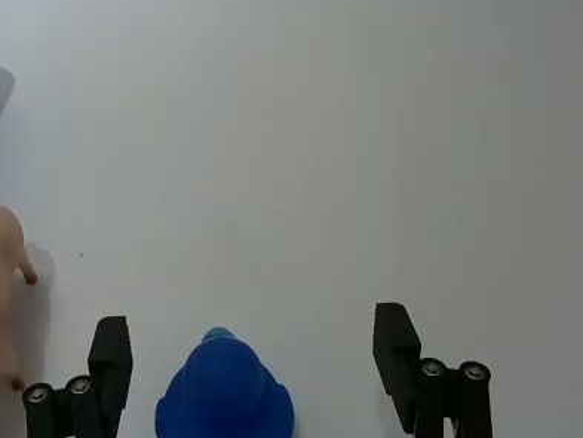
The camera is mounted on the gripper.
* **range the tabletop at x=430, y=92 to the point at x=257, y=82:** 10 centimetres.
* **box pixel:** Box not found.
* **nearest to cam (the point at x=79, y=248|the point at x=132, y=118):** The point at x=79, y=248.
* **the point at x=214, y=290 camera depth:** 25 centimetres.
